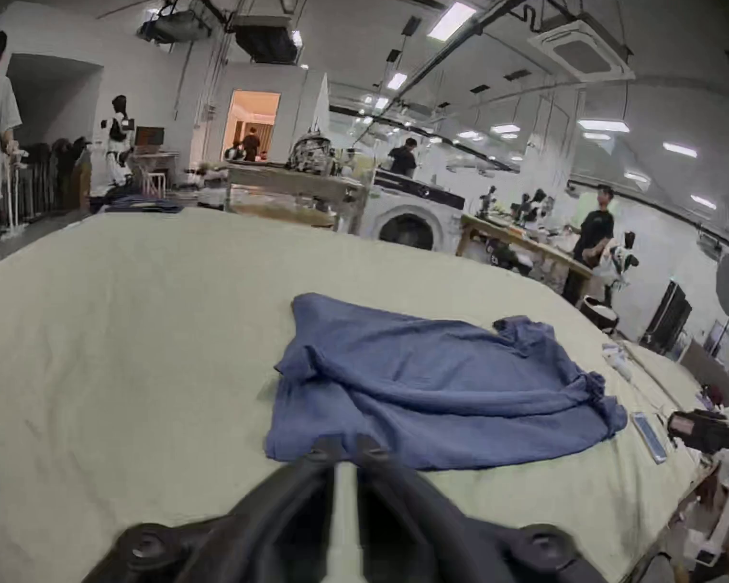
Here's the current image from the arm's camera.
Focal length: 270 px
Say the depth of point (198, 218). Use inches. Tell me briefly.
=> From the lens, point (198, 218) is about 30.0 in away.
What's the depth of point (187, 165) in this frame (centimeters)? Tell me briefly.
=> Point (187, 165) lies at roughly 450.1 cm from the camera.
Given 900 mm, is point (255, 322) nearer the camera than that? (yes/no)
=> Yes.
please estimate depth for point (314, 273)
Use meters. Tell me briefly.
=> The camera is separated from point (314, 273) by 0.591 m.
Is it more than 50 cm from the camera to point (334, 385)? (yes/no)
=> No.
